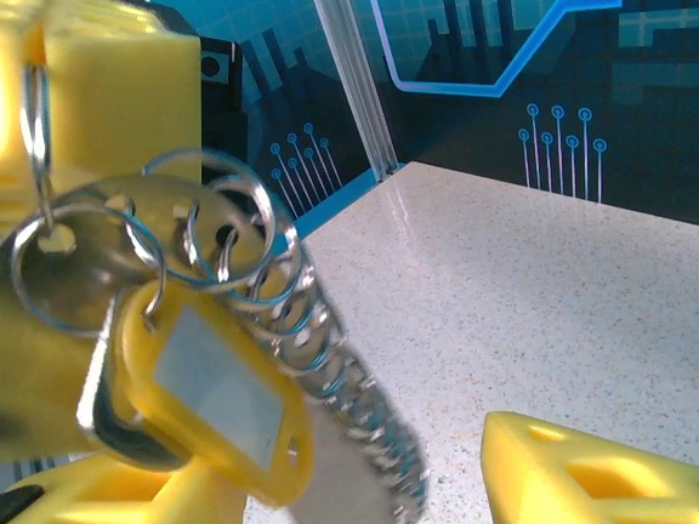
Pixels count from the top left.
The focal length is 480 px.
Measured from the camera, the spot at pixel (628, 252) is 21.4 in away.
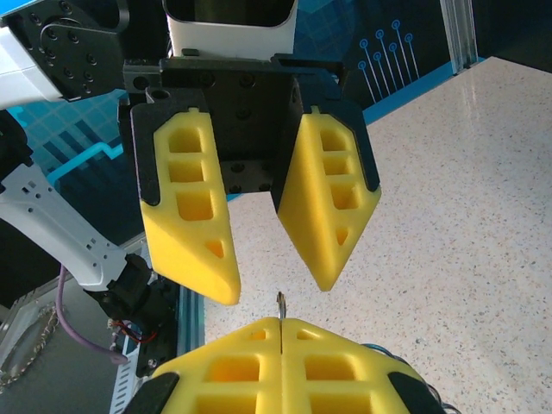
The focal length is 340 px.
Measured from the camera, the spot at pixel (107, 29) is 7.4 in away.
